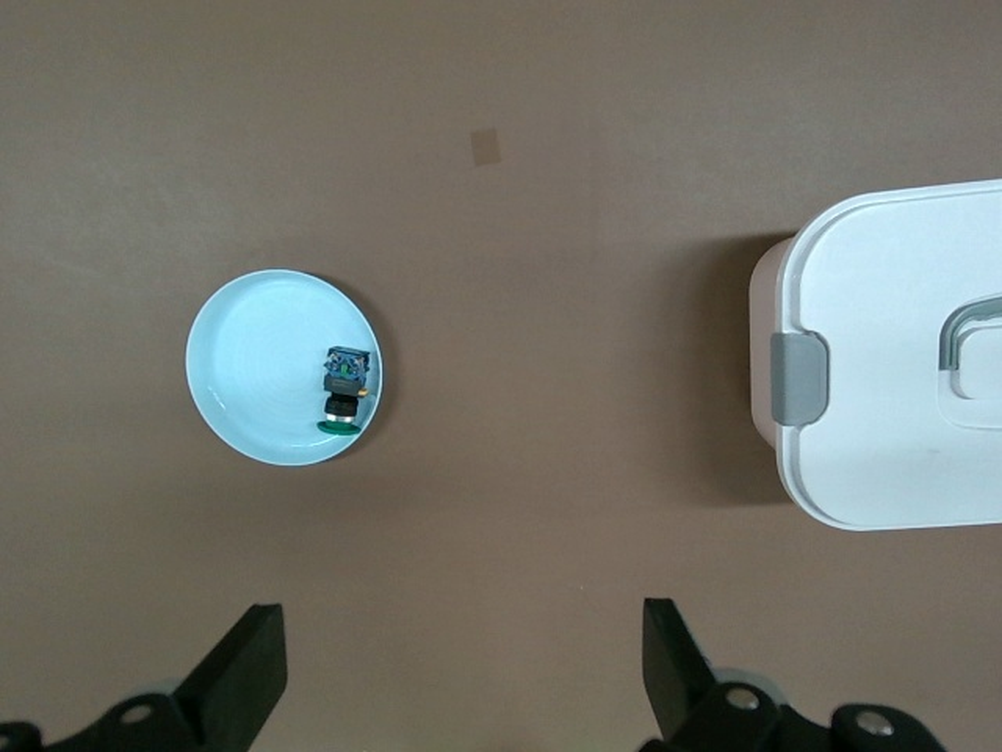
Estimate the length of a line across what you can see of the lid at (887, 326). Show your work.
True size ≈ 23.0 cm
Opposite edges: (887, 193), (887, 527)
Size in the image = 527 − 193 = 334 px
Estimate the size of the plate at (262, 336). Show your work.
True size ≈ 18.4 cm
Opposite edges: (284, 270), (284, 464)
Size in the image = 464 − 270 = 194 px
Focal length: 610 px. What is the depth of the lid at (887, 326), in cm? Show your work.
Depth = focal length × true size / size in the image = 610 × 23.0 / 334 = 42.0 cm
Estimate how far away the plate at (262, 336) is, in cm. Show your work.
Depth = focal length × true size / size in the image = 610 × 18.4 / 194 = 57.9 cm
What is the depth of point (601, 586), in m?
0.613
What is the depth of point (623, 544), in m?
0.603
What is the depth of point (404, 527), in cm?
60.8
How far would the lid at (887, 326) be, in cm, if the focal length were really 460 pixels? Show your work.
Depth = focal length × true size / size in the image = 460 × 23.0 / 334 = 31.7 cm
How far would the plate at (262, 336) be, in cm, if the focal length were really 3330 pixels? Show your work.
Depth = focal length × true size / size in the image = 3330 × 18.4 / 194 = 315.8 cm
